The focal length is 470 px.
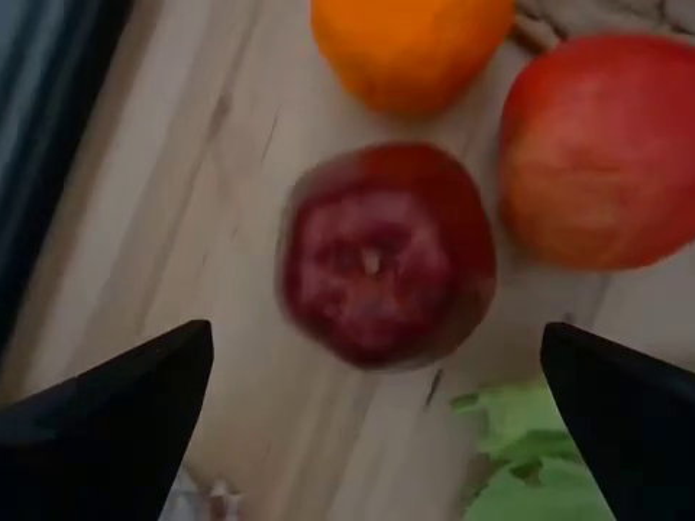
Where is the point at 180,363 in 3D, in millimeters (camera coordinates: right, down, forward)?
(-31, 19, 87)

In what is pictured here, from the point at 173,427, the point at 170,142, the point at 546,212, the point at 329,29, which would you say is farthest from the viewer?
the point at 170,142

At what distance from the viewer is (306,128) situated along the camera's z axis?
0.208 m

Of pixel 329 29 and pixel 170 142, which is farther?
pixel 170 142

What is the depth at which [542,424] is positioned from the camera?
14.9cm

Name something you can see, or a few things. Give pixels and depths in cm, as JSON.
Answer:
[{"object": "dark red apple", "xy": [384, 253], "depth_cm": 11.2}]

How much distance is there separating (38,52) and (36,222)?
7.9 centimetres

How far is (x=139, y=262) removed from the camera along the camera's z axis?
0.712 feet

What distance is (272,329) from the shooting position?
20.3cm

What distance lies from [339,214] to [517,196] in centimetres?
5.9

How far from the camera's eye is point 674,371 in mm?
80

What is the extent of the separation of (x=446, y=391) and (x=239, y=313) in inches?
3.70

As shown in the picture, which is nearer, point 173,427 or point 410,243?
point 173,427

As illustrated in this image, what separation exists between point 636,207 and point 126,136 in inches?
8.35

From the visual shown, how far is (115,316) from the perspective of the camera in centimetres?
21.7

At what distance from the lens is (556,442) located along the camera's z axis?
158 mm

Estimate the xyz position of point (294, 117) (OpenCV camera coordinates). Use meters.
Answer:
(-0.024, -0.064, 0.209)

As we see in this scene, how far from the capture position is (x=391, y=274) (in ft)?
0.364
